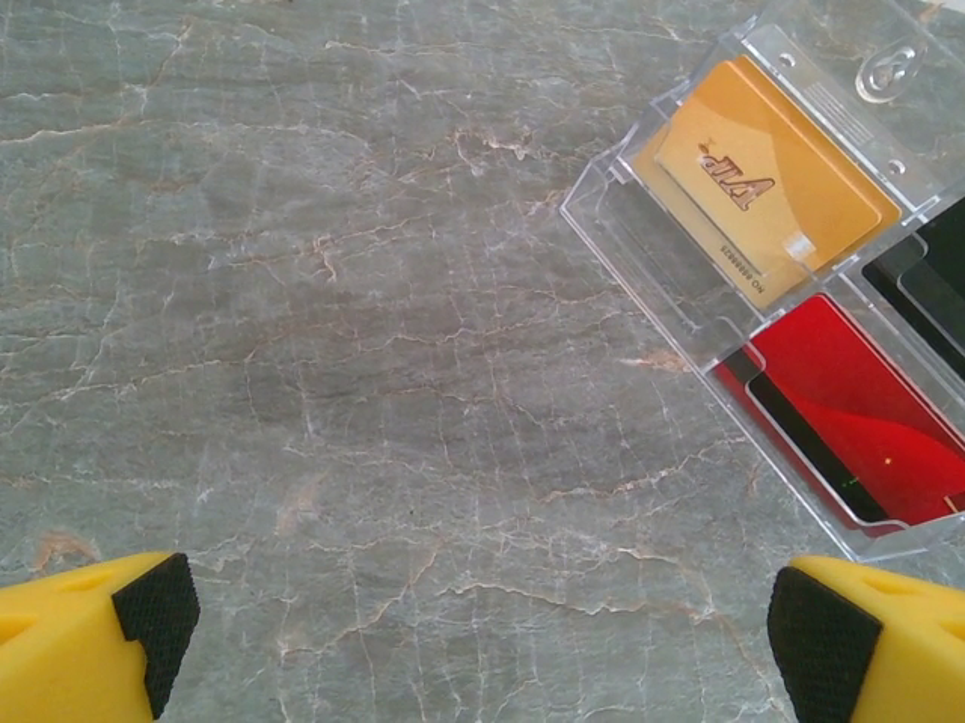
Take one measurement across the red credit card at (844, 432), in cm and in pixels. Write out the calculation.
Real size ≈ 5.3 cm
Opposite edges: (803, 471), (903, 377)
Size in the image = √((903 − 803)² + (471 − 377)²) = 137 px
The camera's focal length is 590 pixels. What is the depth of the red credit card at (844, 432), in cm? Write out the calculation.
Depth = focal length × real size ÷ size in the image = 590 × 5.3 ÷ 137 = 22.8 cm
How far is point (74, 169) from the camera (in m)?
0.245
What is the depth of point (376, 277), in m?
0.250
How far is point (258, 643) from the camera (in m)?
0.194
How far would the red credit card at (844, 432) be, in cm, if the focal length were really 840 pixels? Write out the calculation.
Depth = focal length × real size ÷ size in the image = 840 × 5.3 ÷ 137 = 32.5 cm
